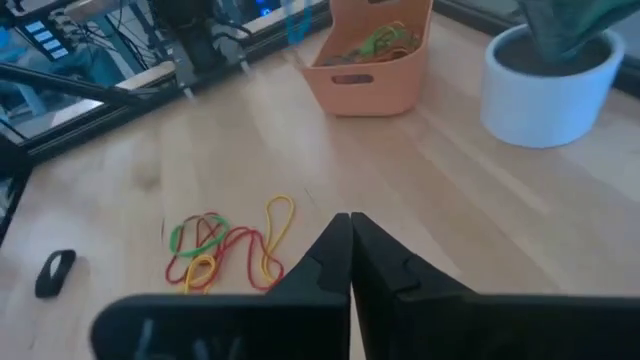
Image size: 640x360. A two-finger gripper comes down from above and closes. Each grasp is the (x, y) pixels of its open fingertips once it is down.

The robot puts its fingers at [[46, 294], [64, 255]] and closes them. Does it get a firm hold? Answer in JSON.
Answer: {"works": false, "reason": "too_narrow"}

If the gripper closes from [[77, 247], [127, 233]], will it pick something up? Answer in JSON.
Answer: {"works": false, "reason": "misses"}

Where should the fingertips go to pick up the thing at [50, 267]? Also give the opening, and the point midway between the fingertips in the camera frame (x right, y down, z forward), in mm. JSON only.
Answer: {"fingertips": [[42, 306], [68, 246]], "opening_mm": 74, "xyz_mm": [-291, 106, 357]}

